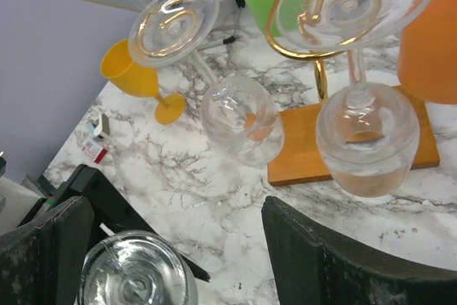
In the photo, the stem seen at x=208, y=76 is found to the right of the gripper.
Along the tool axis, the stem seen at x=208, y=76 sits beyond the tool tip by 5.2 inches.
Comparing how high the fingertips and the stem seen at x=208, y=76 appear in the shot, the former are lower.
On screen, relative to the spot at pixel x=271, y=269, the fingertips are higher.
